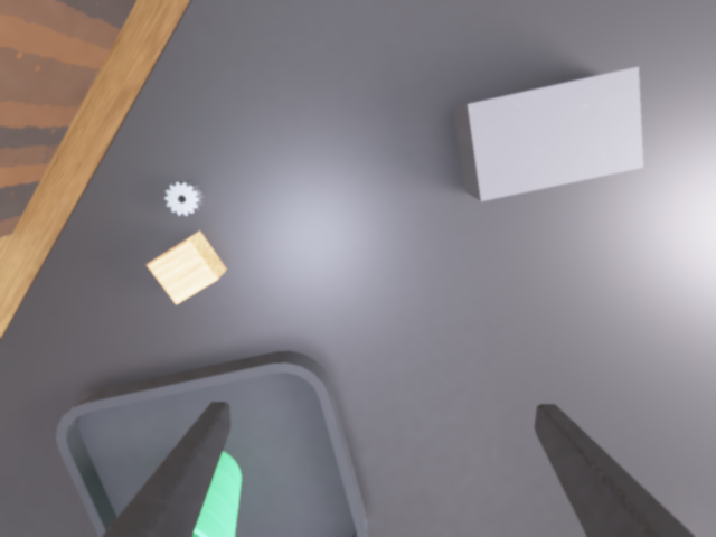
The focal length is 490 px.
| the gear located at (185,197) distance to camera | 12 in. |
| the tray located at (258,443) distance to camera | 14 in. |
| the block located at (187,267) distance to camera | 12 in. |
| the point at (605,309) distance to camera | 13 in. |
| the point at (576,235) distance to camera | 13 in. |
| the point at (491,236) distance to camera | 13 in. |
